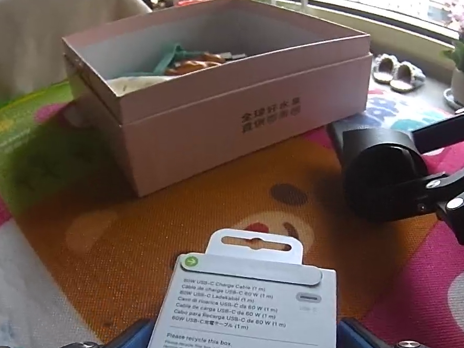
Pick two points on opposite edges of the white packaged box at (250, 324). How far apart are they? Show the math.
True size ≈ 6.2 cm
Edge pixels: (159, 313), (335, 336)
Apparent size = √((335 - 159)² + (336 - 313)²) = 177 px
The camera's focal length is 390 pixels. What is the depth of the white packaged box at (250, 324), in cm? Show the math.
Distance from the camera = focal length · true size / apparent size = 390 · 6.2 / 177 = 13.7 cm
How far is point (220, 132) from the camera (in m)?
0.240
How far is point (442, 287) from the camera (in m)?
0.177
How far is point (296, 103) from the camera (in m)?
0.261
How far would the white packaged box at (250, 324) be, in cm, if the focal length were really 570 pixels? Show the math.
Distance from the camera = focal length · true size / apparent size = 570 · 6.2 / 177 = 20.0 cm
